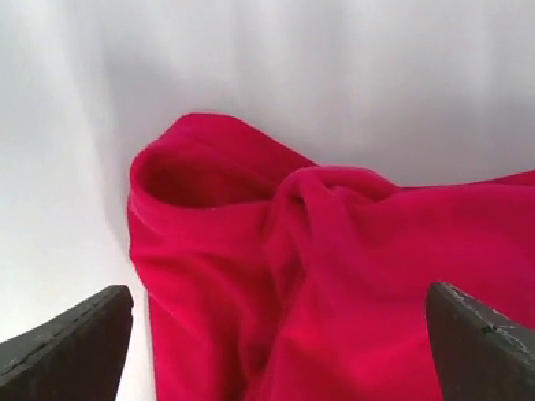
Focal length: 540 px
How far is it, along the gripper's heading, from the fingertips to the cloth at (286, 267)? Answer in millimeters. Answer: The cloth at (286, 267): 31 mm.
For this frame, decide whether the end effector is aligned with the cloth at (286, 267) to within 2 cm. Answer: no
